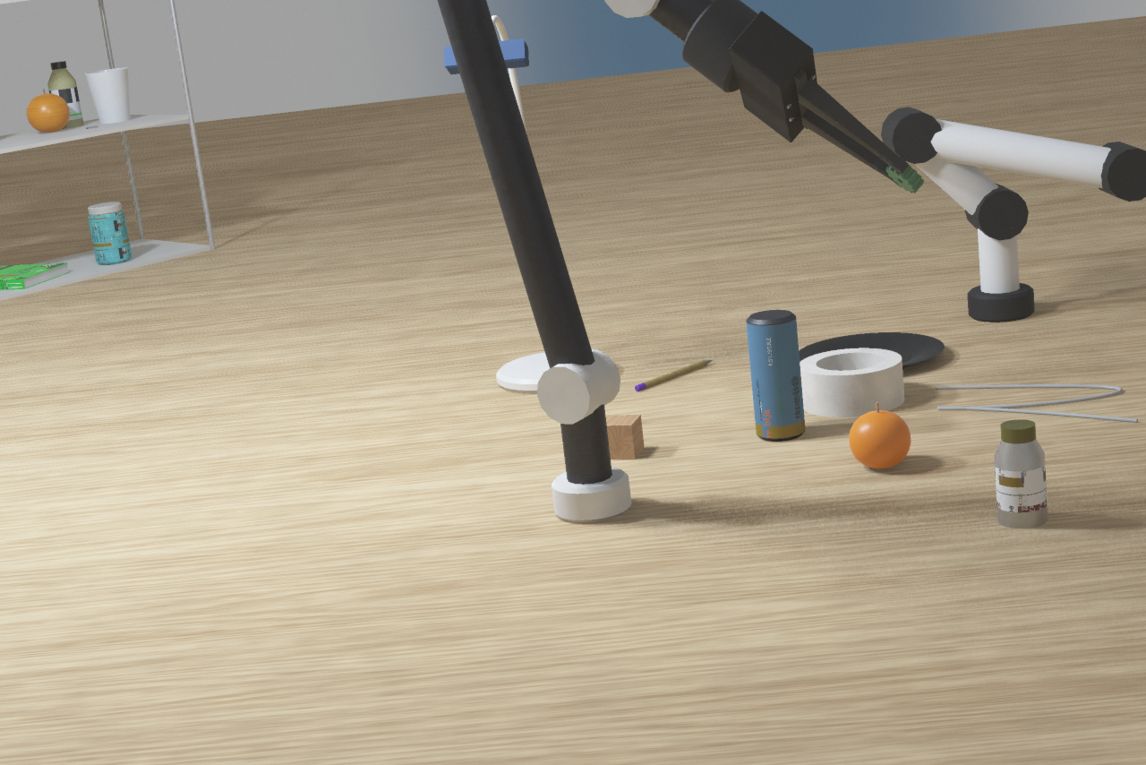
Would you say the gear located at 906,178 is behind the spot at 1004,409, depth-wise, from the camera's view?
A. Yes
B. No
B
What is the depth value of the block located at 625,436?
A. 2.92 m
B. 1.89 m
B
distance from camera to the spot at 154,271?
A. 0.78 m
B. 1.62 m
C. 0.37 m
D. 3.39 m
D
